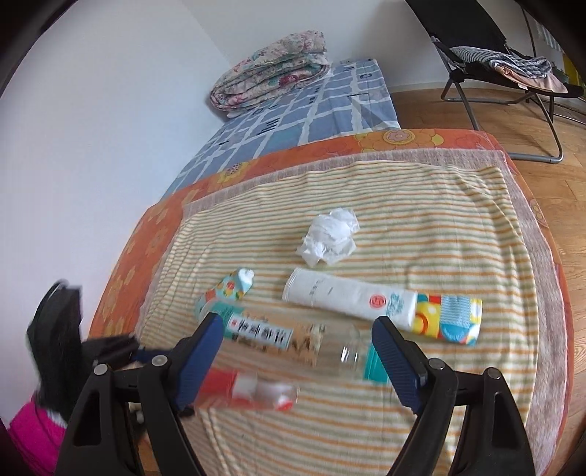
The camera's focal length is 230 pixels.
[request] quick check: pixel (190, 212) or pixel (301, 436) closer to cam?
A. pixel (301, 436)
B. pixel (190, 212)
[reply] A
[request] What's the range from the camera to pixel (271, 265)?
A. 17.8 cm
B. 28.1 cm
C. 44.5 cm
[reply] B
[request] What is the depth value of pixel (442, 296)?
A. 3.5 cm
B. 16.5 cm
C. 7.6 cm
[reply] B
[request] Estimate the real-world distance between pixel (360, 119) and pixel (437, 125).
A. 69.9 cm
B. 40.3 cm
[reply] A
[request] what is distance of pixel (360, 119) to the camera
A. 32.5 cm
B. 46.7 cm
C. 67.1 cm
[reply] B
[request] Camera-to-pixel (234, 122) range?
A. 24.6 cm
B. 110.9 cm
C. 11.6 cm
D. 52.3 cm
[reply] B
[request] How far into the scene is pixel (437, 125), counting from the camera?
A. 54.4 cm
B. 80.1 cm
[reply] B
